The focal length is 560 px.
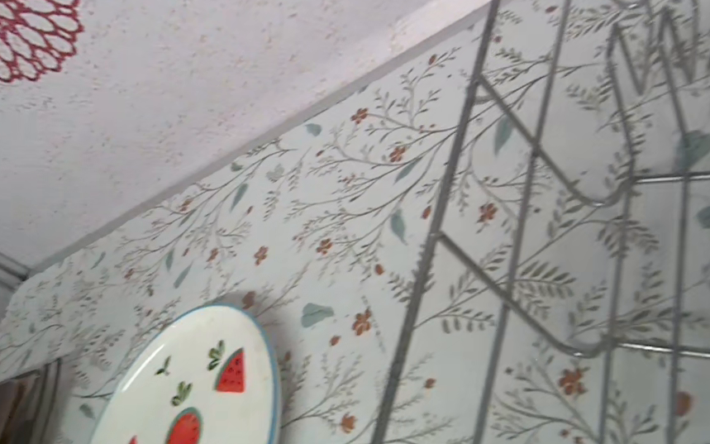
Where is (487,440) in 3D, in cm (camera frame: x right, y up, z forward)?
(6.7, -10.2, 29.2)

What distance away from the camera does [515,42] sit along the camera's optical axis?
0.425 m

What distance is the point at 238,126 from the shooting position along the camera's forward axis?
63.0cm

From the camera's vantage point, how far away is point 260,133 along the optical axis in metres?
0.631

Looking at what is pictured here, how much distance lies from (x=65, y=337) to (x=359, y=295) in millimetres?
413

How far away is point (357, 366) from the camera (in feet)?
1.198

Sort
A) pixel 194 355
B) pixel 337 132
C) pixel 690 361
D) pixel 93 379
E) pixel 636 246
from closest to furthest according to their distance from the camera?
1. pixel 690 361
2. pixel 636 246
3. pixel 194 355
4. pixel 337 132
5. pixel 93 379

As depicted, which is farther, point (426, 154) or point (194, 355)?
point (194, 355)

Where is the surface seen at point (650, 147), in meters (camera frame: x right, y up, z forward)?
(0.167, 0.040, 0.313)

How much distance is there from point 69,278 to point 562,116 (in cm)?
61.7

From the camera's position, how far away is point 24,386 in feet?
1.749

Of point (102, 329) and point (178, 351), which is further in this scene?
point (102, 329)

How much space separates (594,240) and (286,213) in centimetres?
27.0

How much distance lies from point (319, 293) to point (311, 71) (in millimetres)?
253

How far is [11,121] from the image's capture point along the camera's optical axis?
633mm

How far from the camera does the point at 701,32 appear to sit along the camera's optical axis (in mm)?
328

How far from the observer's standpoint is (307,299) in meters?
0.425

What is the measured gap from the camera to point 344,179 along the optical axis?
47.0 cm

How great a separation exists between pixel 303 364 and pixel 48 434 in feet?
1.066

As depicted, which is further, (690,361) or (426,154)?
(426,154)

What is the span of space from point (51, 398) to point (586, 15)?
564 mm

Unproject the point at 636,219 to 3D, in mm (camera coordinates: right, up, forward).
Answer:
(149, 2, 298)

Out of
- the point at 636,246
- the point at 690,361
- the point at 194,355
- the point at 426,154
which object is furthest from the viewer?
the point at 194,355
